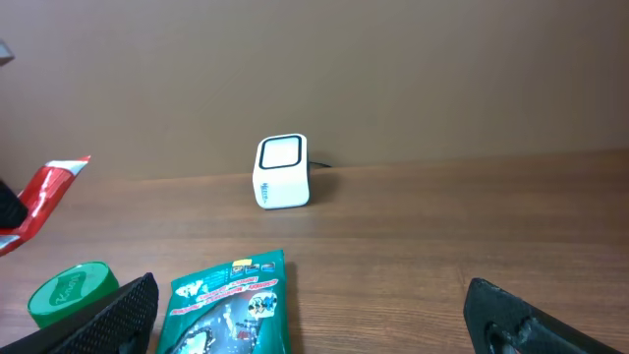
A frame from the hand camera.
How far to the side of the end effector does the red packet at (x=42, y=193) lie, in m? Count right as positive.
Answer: -0.188
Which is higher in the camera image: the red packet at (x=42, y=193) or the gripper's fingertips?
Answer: the red packet at (x=42, y=193)
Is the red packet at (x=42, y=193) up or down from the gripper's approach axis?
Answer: down
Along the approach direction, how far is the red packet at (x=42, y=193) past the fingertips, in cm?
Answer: 12.1
